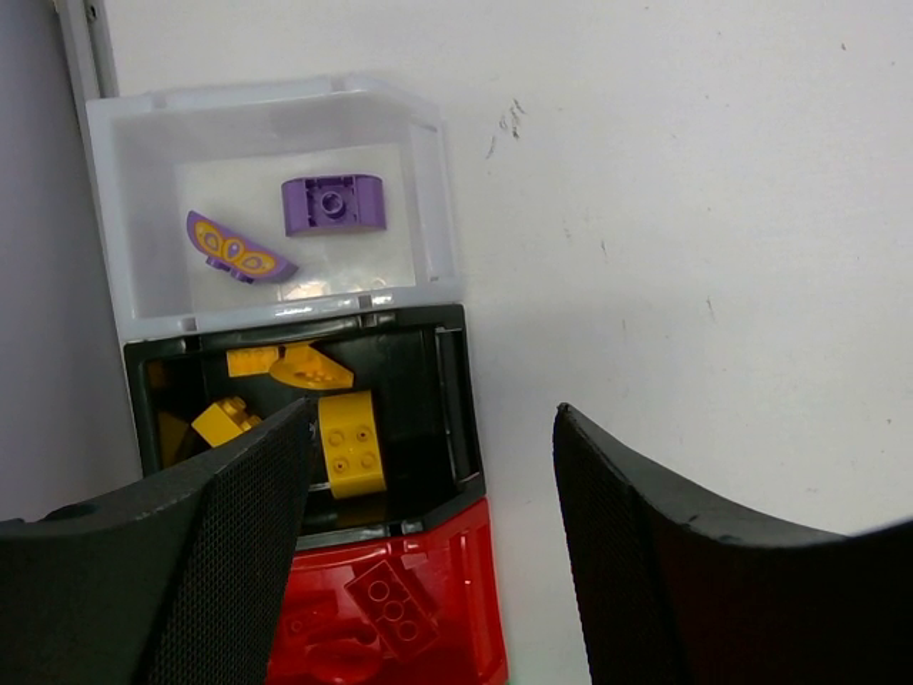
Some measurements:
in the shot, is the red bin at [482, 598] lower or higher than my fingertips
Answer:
The red bin at [482, 598] is lower in the shot.
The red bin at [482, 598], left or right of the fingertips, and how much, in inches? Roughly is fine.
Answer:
1 in right, roughly.
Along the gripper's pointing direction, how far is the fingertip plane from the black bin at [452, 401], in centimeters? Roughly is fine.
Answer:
11 cm.
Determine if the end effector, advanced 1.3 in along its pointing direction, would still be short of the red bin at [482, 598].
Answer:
no
